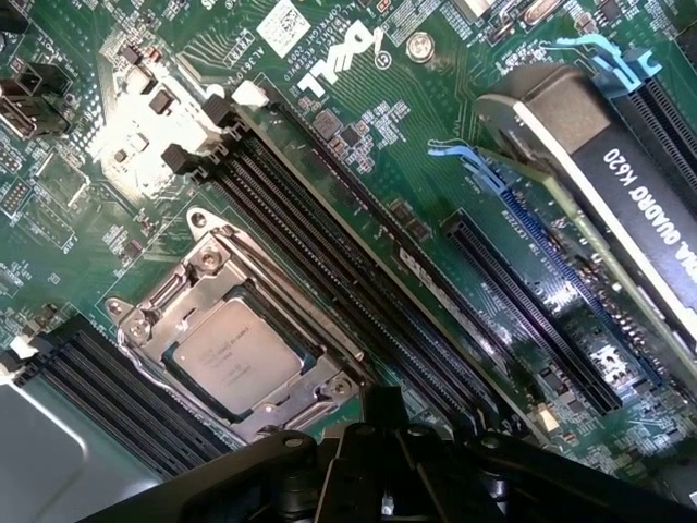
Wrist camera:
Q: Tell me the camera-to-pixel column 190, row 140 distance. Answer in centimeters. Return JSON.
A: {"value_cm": 12.8}
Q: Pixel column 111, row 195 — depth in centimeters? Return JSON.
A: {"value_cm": 15.8}
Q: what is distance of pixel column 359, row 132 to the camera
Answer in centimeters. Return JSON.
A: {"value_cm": 13.8}
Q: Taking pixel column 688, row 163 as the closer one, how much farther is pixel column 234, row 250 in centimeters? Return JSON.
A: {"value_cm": 3.6}
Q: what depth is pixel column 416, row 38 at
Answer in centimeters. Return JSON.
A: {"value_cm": 12.6}
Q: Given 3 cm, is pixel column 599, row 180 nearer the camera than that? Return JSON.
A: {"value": false}
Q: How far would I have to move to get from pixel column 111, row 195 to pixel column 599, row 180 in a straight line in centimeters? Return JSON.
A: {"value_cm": 15.7}
